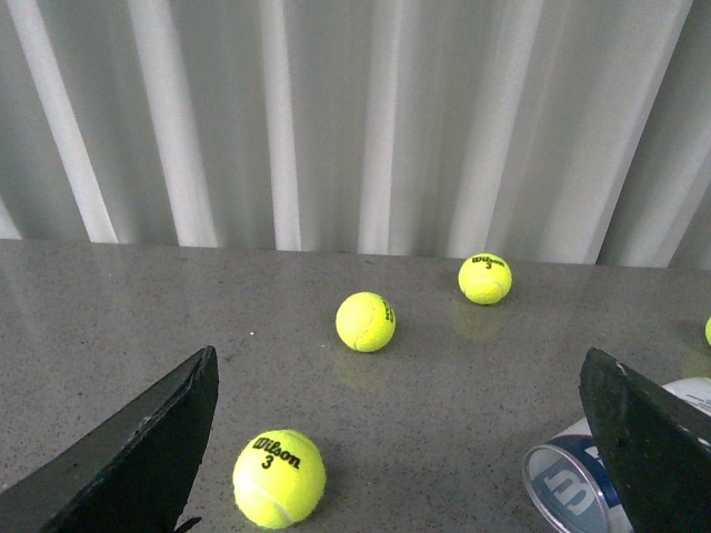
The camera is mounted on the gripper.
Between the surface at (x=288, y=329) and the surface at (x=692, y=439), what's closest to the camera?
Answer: The surface at (x=692, y=439)
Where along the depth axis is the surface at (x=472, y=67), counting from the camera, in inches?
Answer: 22.5 in
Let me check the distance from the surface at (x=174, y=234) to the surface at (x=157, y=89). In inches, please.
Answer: 9.1 in
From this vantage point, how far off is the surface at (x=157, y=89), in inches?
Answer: 22.3 in
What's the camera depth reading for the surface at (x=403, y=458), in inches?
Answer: 15.3 in
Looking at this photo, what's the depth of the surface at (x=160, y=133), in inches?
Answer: 23.7 in
